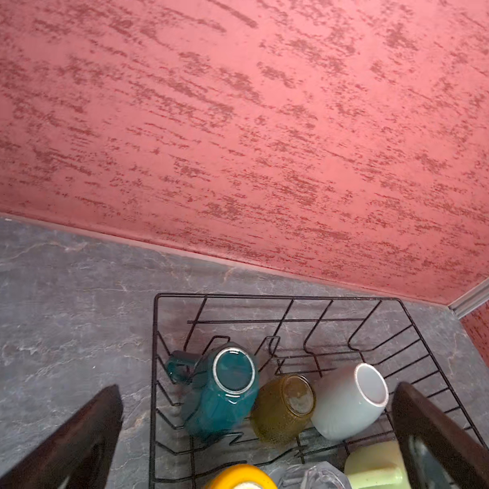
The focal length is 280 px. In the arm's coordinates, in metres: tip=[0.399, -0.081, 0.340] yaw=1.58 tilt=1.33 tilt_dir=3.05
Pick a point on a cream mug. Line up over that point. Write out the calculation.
Cream mug: pixel (353, 396)
Spot straight below the gripper: below the picture
Offset right in the picture ~ 0.218 m
Offset up in the picture ~ 0.103 m
Picture right, in the arm's axes = (cos(yaw), sin(yaw)) = (cos(1.58), sin(1.58)) = (-0.009, 1.000)
Picture up, in the arm's axes = (-sin(yaw), cos(yaw)) = (-1.000, -0.009)
Move = offset right * picture right + offset up * picture up = 0.218 * (-0.009, 1.000) + 0.103 * (-1.000, -0.009) = (-0.105, 0.217) m
Target = tip + move = (0.399, -0.081) + (-0.105, 0.217) = (0.294, 0.136) m
Distance to move = sqrt((-0.105)**2 + 0.217**2) = 0.241 m
Lined up before moving (within 0.02 m)? 0.241 >= 0.02, so no
